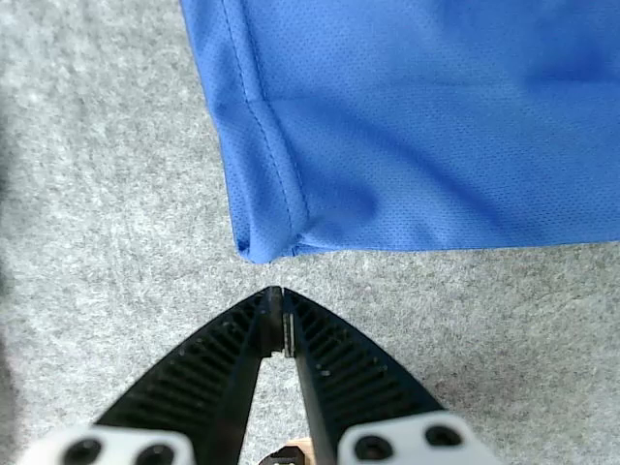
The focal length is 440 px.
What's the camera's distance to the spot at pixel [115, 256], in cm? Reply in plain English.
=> The spot at pixel [115, 256] is at a depth of 18.0 centimeters.
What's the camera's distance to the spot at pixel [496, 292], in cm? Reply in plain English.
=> The spot at pixel [496, 292] is at a depth of 18.2 centimeters.
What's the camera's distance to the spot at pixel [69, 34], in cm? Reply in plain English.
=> The spot at pixel [69, 34] is at a depth of 14.7 centimeters.
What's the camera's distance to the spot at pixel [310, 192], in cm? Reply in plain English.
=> The spot at pixel [310, 192] is at a depth of 14.5 centimeters.
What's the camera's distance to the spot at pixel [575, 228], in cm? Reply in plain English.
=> The spot at pixel [575, 228] is at a depth of 15.4 centimeters.
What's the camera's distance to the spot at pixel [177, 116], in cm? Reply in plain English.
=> The spot at pixel [177, 116] is at a depth of 15.7 centimeters.
